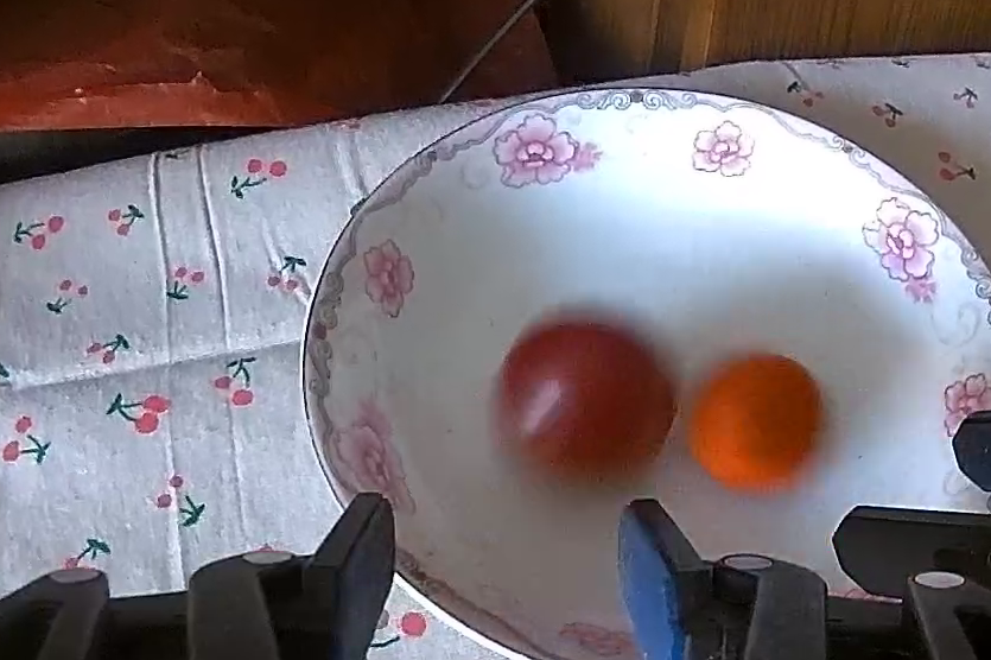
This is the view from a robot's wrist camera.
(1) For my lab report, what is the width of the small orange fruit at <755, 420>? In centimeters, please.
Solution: 3.4 cm
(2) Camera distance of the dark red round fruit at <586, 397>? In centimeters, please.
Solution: 20.7 cm
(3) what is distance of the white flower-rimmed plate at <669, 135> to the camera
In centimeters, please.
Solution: 26.7 cm
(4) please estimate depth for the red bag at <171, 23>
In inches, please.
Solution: 10.9 in
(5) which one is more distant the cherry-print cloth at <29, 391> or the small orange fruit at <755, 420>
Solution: The cherry-print cloth
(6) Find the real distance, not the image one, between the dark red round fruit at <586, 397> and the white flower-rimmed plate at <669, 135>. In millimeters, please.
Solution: 101 mm
